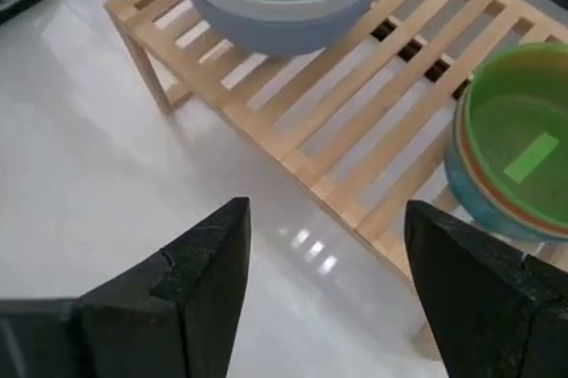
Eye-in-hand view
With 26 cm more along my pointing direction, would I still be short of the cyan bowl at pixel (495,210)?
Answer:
No
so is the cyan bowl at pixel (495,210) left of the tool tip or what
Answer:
No
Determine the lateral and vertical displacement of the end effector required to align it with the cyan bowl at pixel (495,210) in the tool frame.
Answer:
10.7 cm to the right and 6.5 cm down
